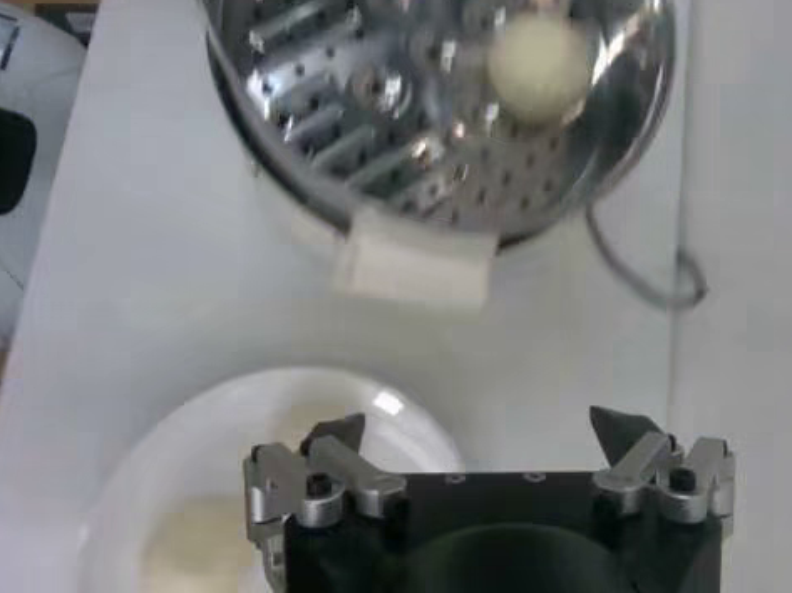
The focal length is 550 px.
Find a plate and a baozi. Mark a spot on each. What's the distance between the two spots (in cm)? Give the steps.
Plate: at (236, 421), depth ≈ 44.4 cm
Baozi: at (538, 57), depth ≈ 36.3 cm
Difference in the image plane ≈ 34.7 cm
Depth difference = 44.4 - 36.3 = 8.1 cm
Total distance = sqrt(difference in the image plane^2 + depth difference^2) = sqrt(34.7^2 + 8.1^2) = 35.6 cm
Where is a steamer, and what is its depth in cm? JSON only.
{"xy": [318, 76], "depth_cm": 36.1}
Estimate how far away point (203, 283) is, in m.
0.47
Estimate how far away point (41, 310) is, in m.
0.43
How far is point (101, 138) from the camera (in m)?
0.46
